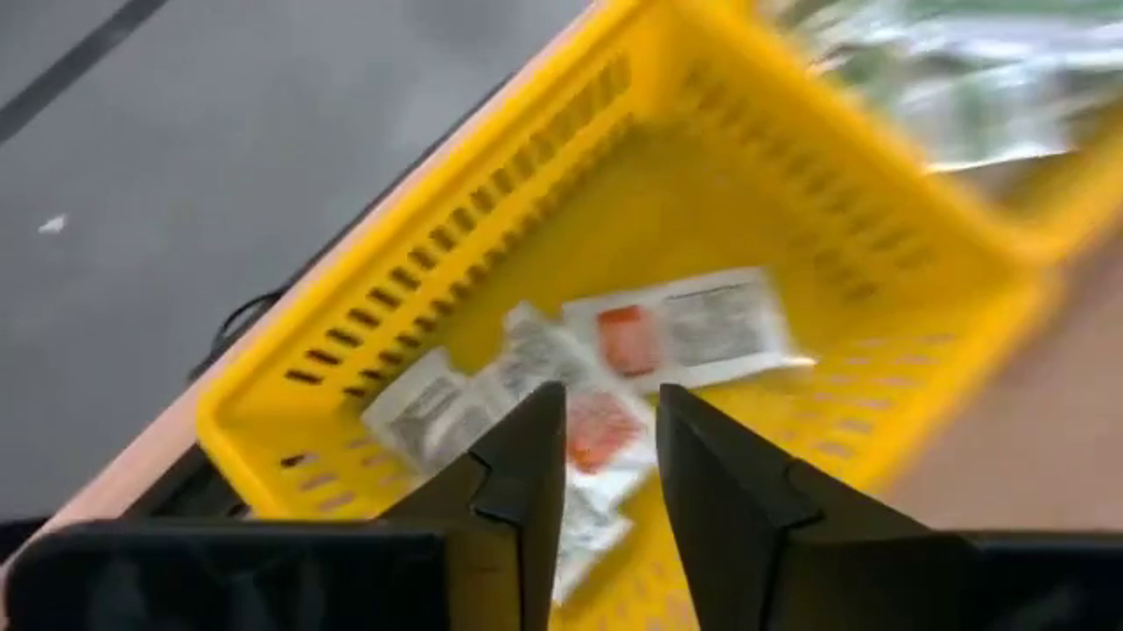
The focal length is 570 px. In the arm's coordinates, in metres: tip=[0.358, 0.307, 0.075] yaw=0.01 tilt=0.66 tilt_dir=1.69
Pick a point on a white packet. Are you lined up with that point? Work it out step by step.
White packet: at (692, 332)
Where the gripper would land, going straight down: (618, 445)
Gap right in the picture ≈ 0.022 m
Gap up in the picture ≈ 0.032 m
Picture right, in the arm's axes = (cos(yaw), sin(yaw)) = (cos(0.01), sin(0.01)) = (1.000, 0.010)
Picture up, in the arm's axes = (-sin(yaw), cos(yaw)) = (-0.010, 1.000)
Move = gap right × picture right + gap up × picture up = 0.022 × (1.000, 0.010) + 0.032 × (-0.010, 1.000) = (0.022, 0.032) m
Target = tip + move = (0.358, 0.307) + (0.022, 0.032) = (0.380, 0.339) m
Distance to move = √(0.022² + 0.032²) = 0.039 m
Lined up (within 0.02 m)? 0.039 ≥ 0.02, so no
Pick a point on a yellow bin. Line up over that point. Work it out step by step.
Yellow bin: at (664, 160)
Where the gripper would land, going straight down: (618, 445)
Gap right in the picture ≈ 0.017 m
Gap up in the picture ≈ 0.085 m
Picture right, in the arm's axes = (cos(yaw), sin(yaw)) = (cos(0.01), sin(0.01)) = (1.000, 0.010)
Picture up, in the arm's axes = (-sin(yaw), cos(yaw)) = (-0.010, 1.000)
Move = gap right × picture right + gap up × picture up = 0.017 × (1.000, 0.010) + 0.085 × (-0.010, 1.000) = (0.016, 0.085) m
Target = tip + move = (0.358, 0.307) + (0.016, 0.085) = (0.374, 0.392) m
Distance to move = √(0.016² + 0.085²) = 0.086 m
Lined up before the move (within 0.02 m)? 0.086 ≥ 0.02, so no
